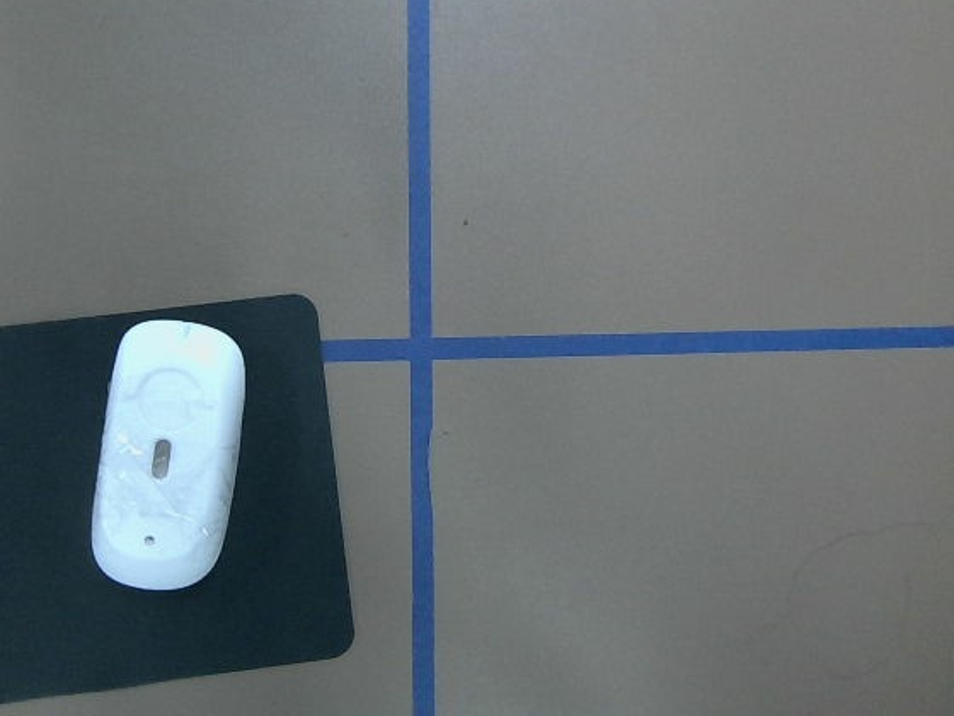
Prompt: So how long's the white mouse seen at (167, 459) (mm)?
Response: approx. 110 millimeters

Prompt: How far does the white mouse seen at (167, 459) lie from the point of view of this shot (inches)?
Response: approx. 12.4 inches

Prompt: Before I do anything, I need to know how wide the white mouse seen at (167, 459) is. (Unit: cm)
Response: approx. 5.4 centimeters

